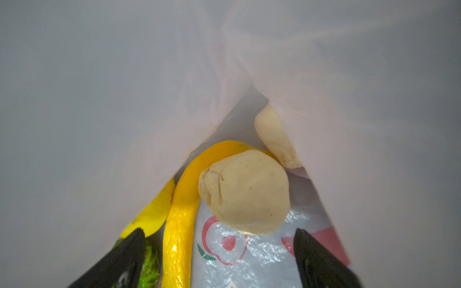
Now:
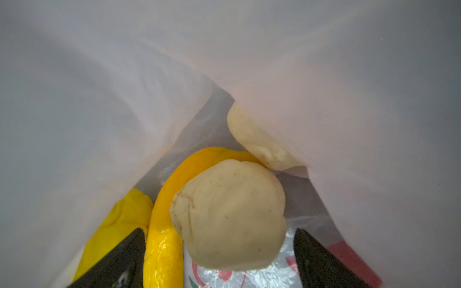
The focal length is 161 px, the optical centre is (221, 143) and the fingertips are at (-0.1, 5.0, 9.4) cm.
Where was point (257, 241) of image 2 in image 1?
[271, 208]
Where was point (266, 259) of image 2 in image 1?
[274, 222]
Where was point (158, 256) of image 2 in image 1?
[179, 220]
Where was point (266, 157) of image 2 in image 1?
[285, 156]
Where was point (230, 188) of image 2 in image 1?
[254, 169]
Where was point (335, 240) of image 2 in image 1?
[323, 226]
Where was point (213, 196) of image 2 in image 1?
[241, 172]
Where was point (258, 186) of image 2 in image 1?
[276, 171]
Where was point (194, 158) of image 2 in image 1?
[218, 147]
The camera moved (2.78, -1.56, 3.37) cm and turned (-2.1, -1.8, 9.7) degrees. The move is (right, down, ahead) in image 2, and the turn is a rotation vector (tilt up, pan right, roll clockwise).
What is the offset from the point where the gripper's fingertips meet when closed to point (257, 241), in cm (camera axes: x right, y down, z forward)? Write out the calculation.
Same point in image 1: (271, 208)
Lens distortion: small
With the camera's turn undone = (271, 208) rotated by (2.1, 1.8, -9.7) degrees = (286, 192)
Disparity in y = 192 − 241 = -49 px
Pixels from centre = 192 − 143 = 49 px
Depth = (focal length × move down − pixels from centre × move ahead) / disparity = (161 × (-1.56) − 49 × 3.37) / (-49) = (-251.16 − 165.13) / (-49) = -416.29 / (-49) = 8.5 cm
Right of the camera ≈ 1.9 cm
Down from the camera ≈ 4.8 cm
Offset = (right, down, depth) − fingertips = (1.9, 4.8, 8.5) − (-0.1, 5.0, 9.4) = (2.0, -0.2, -0.9) cm
Between the fingers? maybe
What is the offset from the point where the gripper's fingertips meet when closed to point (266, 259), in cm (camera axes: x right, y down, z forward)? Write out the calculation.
Same point in image 1: (274, 222)
Lens distortion: small
With the camera's turn undone = (274, 222) rotated by (2.1, 1.8, -9.7) degrees = (291, 205)
Disparity in y = 205 − 259 = -54 px
Pixels from centre = 205 − 143 = 62 px
Depth = (focal length × move down − pixels from centre × move ahead) / disparity = (161 × (-1.56) − 62 × 3.37) / (-54) = (-251.16 − 208.94) / (-54) = -460.1 / (-54) = 8.5 cm
Right of the camera ≈ 2.4 cm
Down from the camera ≈ 5.7 cm
Offset = (right, down, depth) − fingertips = (2.4, 5.7, 8.5) − (-0.1, 5.0, 9.4) = (2.5, 0.7, -0.9) cm
Between the fingers? maybe
